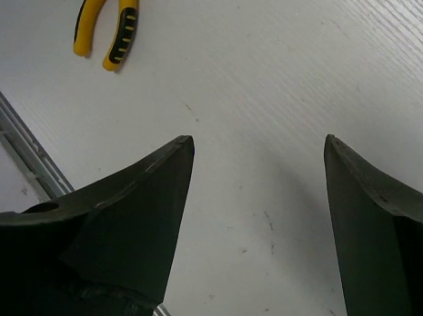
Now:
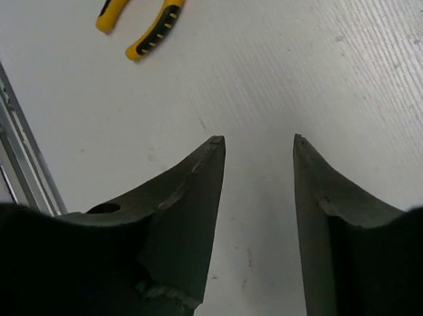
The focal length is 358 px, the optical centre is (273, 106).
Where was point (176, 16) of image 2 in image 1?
[134, 18]
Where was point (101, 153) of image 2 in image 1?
[114, 165]
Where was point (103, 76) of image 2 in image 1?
[95, 96]
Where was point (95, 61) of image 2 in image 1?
[85, 85]
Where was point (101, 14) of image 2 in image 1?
[75, 41]
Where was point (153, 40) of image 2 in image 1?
[121, 45]
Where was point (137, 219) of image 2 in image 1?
on the gripper
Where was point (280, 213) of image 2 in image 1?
[282, 166]
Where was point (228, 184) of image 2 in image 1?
[227, 155]
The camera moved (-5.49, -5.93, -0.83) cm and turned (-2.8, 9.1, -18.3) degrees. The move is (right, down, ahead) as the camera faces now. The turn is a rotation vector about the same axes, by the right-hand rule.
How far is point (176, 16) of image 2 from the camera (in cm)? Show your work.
Same point in image 1: (134, 18)
Lens distortion: small
Corrected for the turn = (134, 18) rotated by (2.8, -9.1, 18.3) degrees = (104, -60)
Parallax in y = -60 - 16 = -76 px
Pixels from centre = -60 - 106 = -166 px
Depth = (focal length * move down - pixels from centre * move ahead) / parallax = (358 * (-5.93) - (-166) * (-0.83)) / (-76) = (-2122.94 - 137.78) / (-76) = -2260.72 / (-76) = 29.7 cm
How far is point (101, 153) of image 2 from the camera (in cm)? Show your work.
Same point in image 1: (114, 165)
Lens distortion: small
Corrected for the turn = (114, 165) rotated by (2.8, -9.1, 18.3) degrees = (33, 85)
Parallax in x = 33 - 101 = -68 px
Pixels from centre = 33 - 273 = -240 px
Depth = (focal length * move right - pixels from centre * move ahead) / parallax = (358 * (-5.49) - (-240) * (-0.83)) / (-68) = (-1965.42 - 199.2) / (-68) = -2164.62 / (-68) = 31.8 cm
